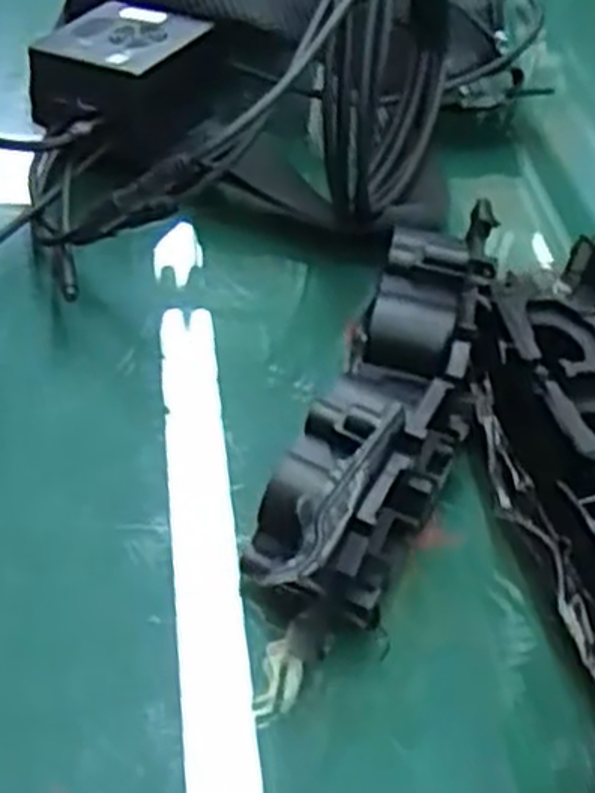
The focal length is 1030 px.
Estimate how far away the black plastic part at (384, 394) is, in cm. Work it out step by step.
Endpoints: (487, 199), (286, 620)
Actual size ≈ 18.2 cm
Size in pixels = √((487 - 286)² + (620 - 199)²) = 467 px
Distance = focal length × actual size / size in pixels = 1030 × 18.2 / 467 = 40.1 cm
